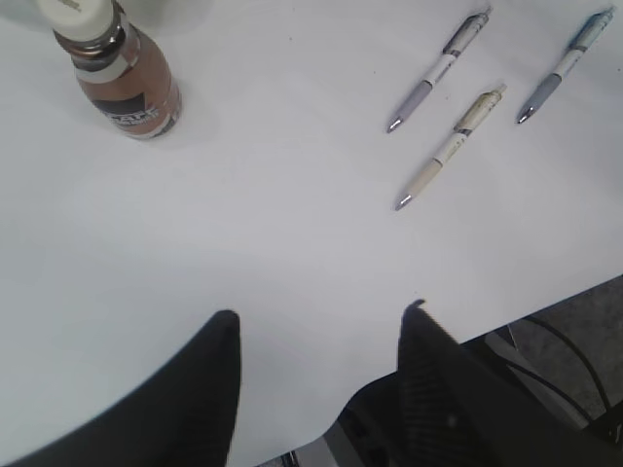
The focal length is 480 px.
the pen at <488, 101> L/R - right
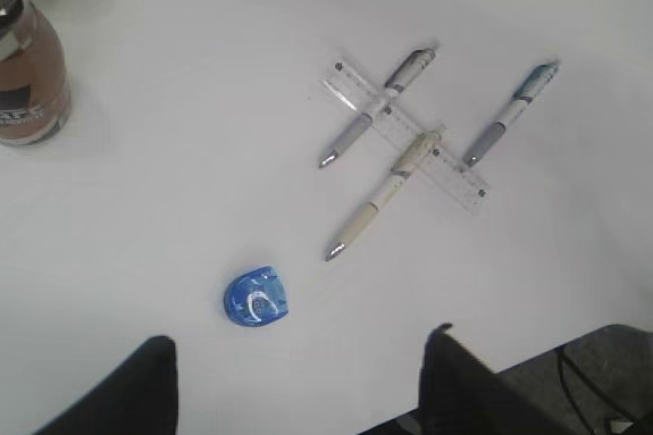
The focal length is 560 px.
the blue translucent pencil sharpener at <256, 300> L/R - left
